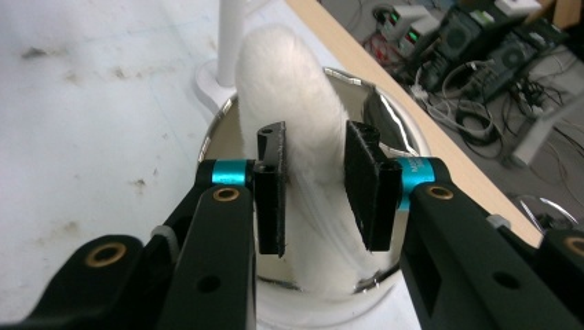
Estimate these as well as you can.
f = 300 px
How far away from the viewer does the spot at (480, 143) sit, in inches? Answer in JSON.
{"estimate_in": 53.4}
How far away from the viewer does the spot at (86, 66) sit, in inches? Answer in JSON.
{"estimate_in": 10.8}
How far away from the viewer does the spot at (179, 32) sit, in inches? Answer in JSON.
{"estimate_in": 12.8}
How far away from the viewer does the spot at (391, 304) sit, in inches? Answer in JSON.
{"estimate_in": 8.6}
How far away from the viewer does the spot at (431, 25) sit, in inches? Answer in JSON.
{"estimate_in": 60.2}
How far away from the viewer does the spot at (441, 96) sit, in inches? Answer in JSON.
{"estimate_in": 57.8}
